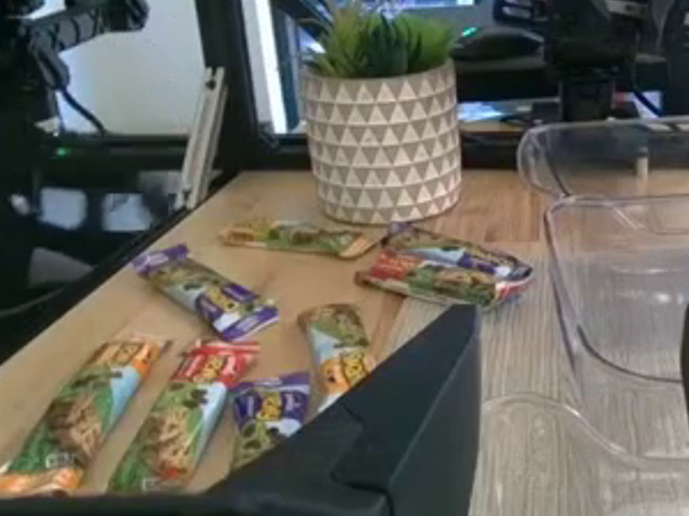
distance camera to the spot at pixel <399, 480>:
65 mm
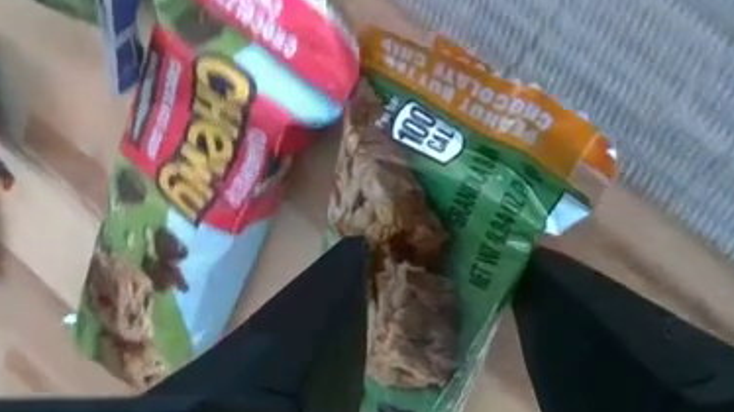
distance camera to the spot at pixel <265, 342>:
71 mm
